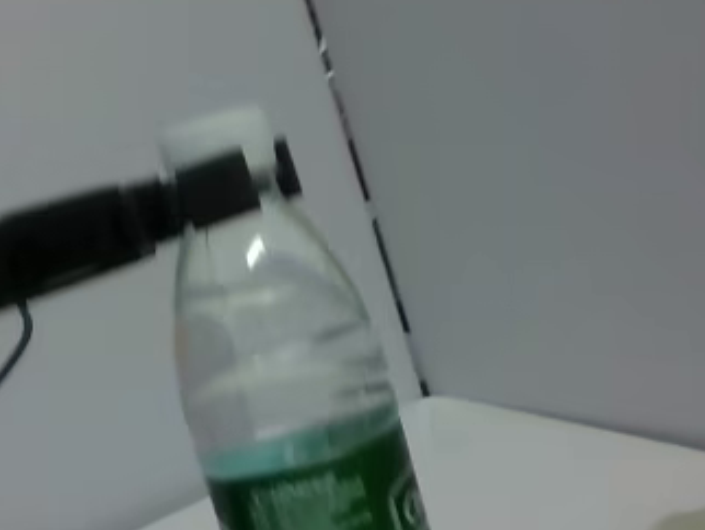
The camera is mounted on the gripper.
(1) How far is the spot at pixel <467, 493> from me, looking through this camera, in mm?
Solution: 729 mm
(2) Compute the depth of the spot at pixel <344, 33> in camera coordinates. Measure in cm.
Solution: 84.5 cm
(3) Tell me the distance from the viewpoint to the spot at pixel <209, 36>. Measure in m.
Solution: 0.837 m
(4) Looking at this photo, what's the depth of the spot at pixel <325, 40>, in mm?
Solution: 868 mm
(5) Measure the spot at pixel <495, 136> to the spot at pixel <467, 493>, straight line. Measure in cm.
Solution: 19.9 cm
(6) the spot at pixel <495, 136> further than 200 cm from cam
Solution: no
